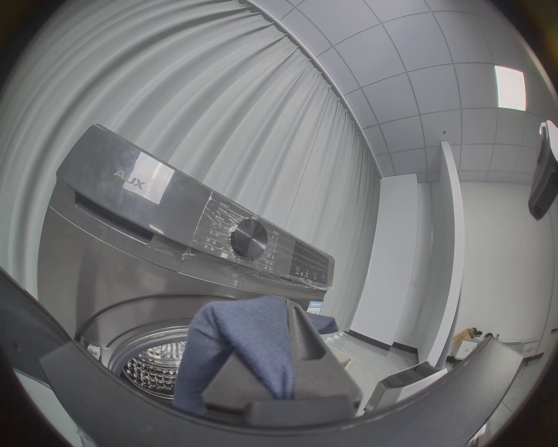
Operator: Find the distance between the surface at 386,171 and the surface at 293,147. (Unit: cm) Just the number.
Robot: 251.7
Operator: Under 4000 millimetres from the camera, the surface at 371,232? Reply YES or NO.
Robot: YES
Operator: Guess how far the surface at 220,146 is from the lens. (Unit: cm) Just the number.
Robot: 71.6
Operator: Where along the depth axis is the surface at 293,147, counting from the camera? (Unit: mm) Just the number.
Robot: 1049
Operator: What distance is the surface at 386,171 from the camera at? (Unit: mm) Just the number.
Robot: 2482
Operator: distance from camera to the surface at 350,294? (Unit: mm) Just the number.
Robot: 1723
